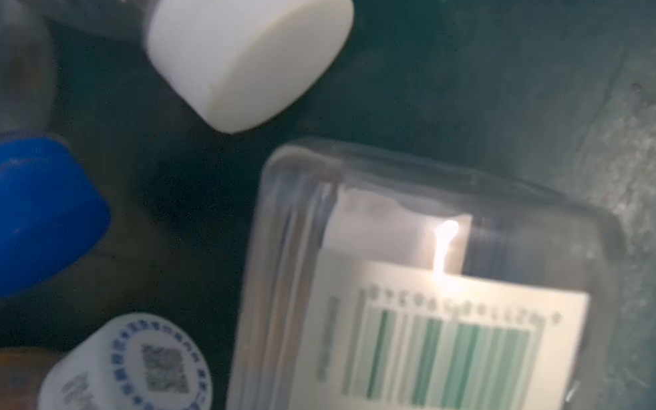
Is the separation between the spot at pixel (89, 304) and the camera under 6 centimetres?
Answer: No
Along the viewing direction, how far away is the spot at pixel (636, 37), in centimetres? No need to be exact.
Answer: Roughly 10 centimetres
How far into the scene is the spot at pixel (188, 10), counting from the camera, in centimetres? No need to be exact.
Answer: Roughly 9 centimetres
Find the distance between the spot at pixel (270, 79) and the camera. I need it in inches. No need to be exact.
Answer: Roughly 4 inches
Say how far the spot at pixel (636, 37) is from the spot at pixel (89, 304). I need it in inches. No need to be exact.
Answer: Roughly 7 inches
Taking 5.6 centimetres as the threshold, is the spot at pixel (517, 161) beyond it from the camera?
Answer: Yes
